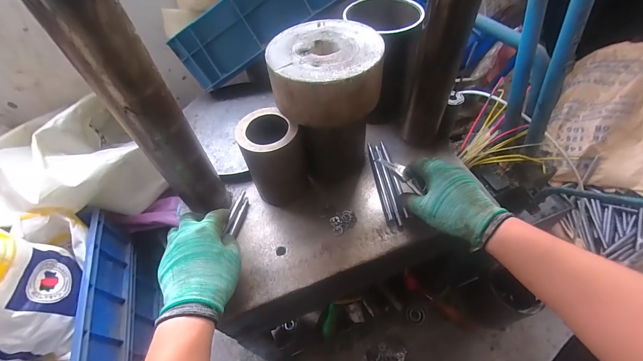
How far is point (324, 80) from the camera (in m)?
0.36
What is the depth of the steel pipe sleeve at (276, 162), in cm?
45.7
